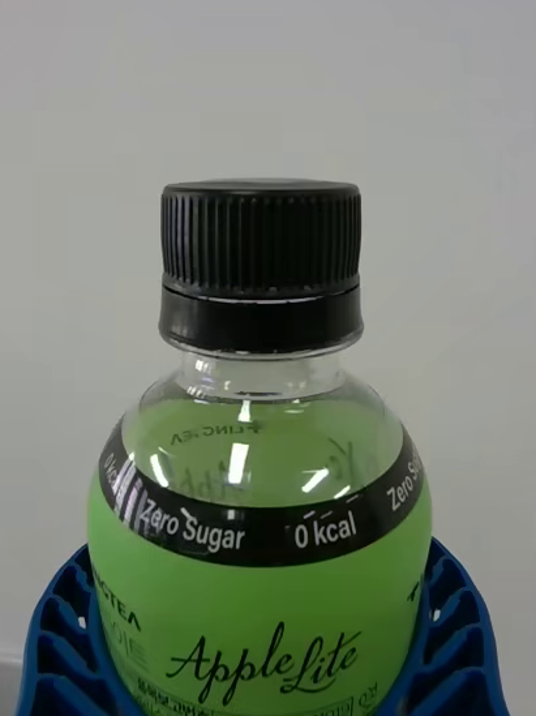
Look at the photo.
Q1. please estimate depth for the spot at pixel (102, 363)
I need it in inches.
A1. approx. 12.0 in

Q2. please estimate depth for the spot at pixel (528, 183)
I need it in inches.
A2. approx. 10.8 in

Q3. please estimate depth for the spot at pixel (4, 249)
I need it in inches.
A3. approx. 12.2 in

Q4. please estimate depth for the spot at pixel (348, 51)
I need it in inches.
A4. approx. 11.0 in

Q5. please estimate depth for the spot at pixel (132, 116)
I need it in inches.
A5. approx. 11.6 in

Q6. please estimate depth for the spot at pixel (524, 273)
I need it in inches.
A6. approx. 10.9 in

